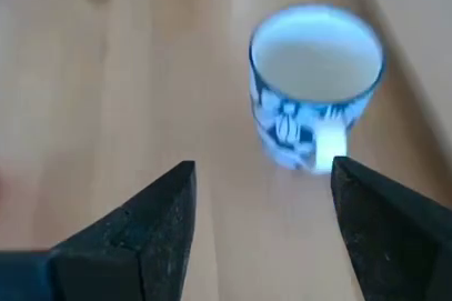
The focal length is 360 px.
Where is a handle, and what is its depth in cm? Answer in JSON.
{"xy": [331, 136], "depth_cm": 22.9}
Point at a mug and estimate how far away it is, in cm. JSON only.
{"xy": [317, 56], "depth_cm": 25.6}
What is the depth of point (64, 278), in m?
0.036
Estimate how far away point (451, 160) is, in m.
0.258
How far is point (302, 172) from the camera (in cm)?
29.7
